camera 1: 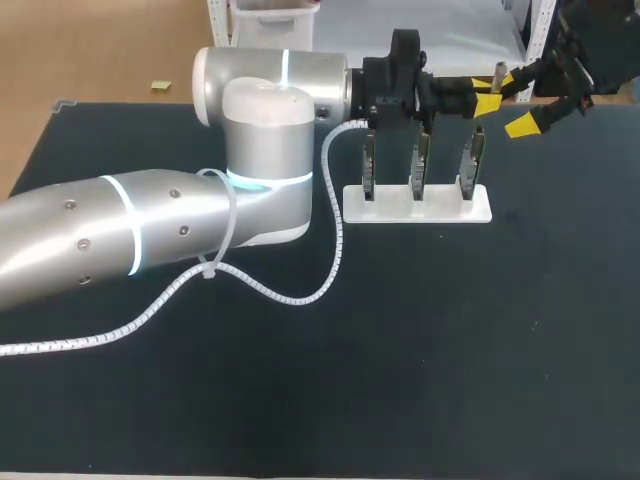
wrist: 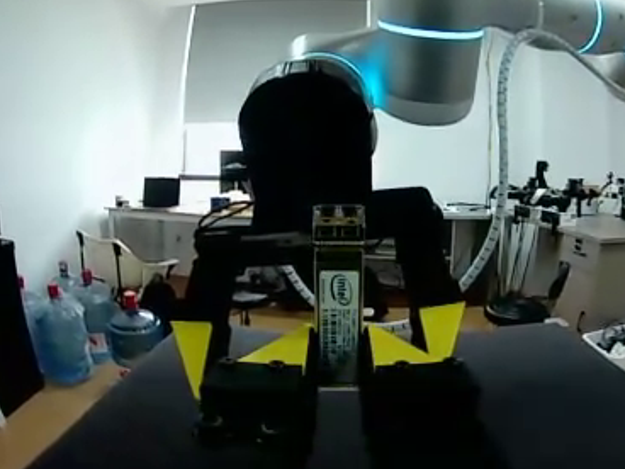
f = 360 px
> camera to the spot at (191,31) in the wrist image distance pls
2.81 meters
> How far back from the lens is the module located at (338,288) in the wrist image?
0.11 meters
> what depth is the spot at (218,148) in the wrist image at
2.96 meters
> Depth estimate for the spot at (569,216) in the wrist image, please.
1.70 meters
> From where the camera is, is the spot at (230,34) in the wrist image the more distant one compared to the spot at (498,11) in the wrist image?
yes
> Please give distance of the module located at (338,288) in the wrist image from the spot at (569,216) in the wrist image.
2.19 meters
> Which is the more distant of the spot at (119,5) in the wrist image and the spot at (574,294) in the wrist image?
the spot at (119,5) in the wrist image
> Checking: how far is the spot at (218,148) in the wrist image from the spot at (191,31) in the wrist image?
1.19 meters
